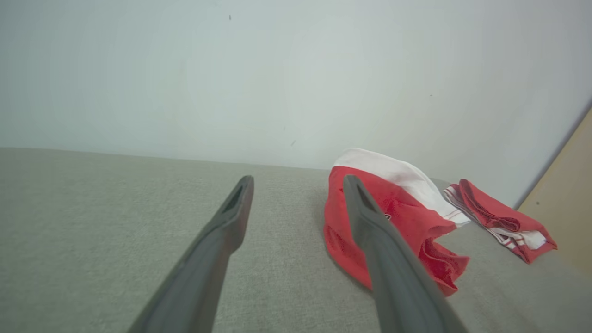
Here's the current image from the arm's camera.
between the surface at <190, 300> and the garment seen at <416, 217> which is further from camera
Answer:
the garment seen at <416, 217>
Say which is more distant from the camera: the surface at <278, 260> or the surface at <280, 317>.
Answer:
the surface at <278, 260>
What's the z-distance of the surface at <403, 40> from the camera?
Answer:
54 centimeters
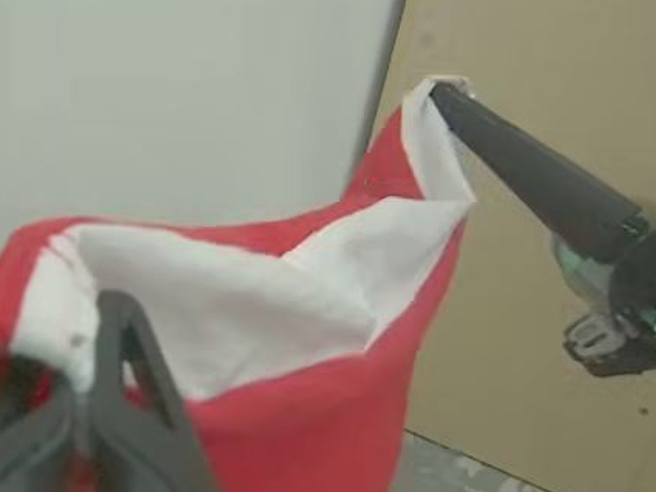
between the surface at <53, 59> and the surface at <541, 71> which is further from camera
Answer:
the surface at <541, 71>
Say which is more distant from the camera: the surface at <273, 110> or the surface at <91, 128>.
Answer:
the surface at <273, 110>
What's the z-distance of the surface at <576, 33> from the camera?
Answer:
129 centimeters
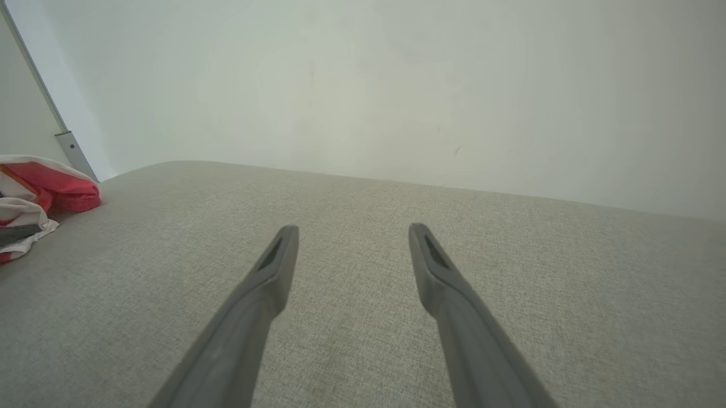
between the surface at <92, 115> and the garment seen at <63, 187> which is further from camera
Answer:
the surface at <92, 115>
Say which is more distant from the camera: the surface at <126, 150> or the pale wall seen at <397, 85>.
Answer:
the surface at <126, 150>
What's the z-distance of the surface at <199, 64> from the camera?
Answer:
60 centimeters
